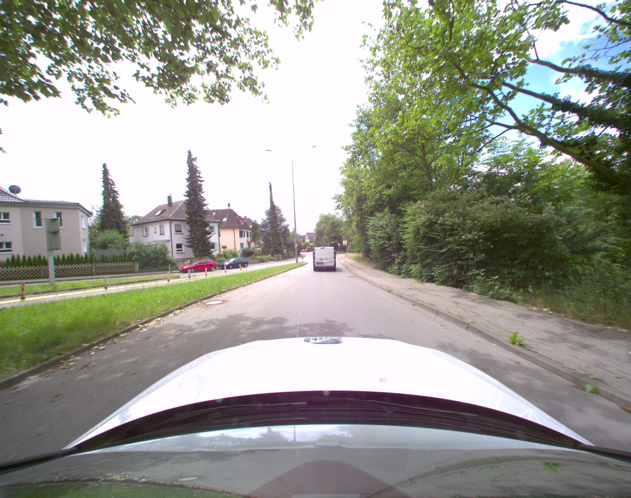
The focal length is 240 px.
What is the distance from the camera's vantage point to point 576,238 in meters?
9.16

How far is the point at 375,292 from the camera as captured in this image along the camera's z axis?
27.8 feet

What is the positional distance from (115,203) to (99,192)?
2.43 m

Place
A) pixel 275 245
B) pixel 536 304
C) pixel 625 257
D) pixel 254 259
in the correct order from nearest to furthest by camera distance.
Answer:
pixel 536 304 < pixel 625 257 < pixel 254 259 < pixel 275 245

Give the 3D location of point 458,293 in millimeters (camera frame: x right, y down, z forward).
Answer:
(4116, 1339, 7030)

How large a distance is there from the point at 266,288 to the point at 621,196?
35.5 feet

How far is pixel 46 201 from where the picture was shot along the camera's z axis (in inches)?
973

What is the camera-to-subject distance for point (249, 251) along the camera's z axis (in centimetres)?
5202

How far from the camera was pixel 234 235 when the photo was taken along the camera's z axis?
51.4 m

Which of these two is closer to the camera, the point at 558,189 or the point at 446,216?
the point at 446,216

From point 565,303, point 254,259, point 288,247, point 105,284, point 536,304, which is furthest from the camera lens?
point 288,247

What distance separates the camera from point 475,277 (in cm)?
723

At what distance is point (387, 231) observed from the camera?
1485cm

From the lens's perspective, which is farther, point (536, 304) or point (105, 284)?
point (105, 284)

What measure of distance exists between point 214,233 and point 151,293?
3419 centimetres

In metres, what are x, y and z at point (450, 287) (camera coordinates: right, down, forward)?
(4.37, 1.32, 7.92)

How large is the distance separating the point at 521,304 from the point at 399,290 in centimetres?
323

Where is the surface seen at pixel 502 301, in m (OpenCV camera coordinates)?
(4.52, 1.32, 5.85)

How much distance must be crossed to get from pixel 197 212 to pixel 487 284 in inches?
1445

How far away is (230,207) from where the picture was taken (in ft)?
185

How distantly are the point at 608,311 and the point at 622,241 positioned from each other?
369 cm

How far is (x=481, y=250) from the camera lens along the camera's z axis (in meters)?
7.78
